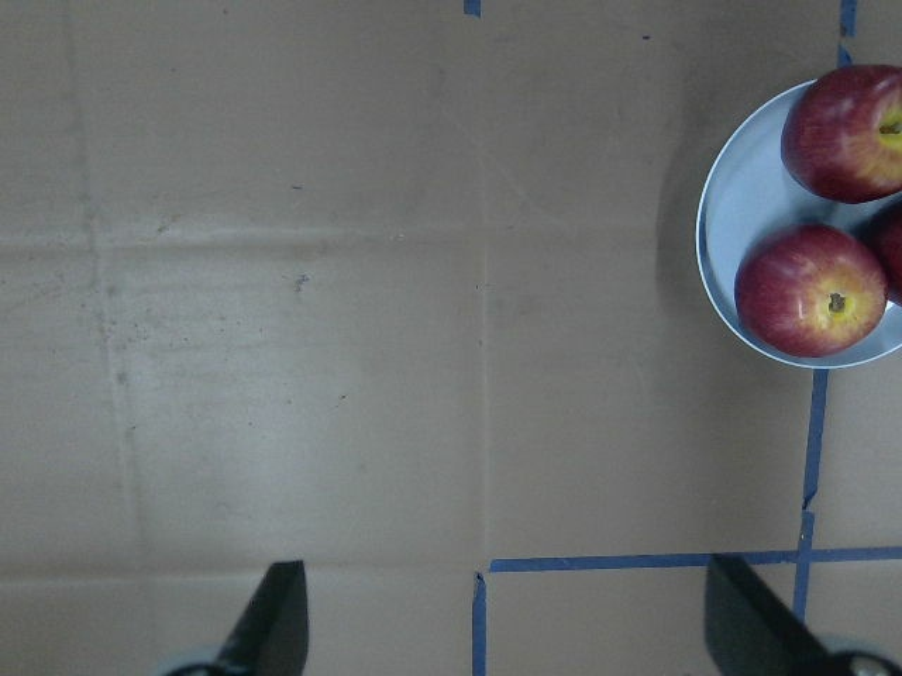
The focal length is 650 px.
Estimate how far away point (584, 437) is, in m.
0.459
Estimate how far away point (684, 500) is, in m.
0.469
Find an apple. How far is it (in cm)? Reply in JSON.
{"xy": [812, 285], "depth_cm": 37.1}
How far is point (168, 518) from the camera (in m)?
0.462
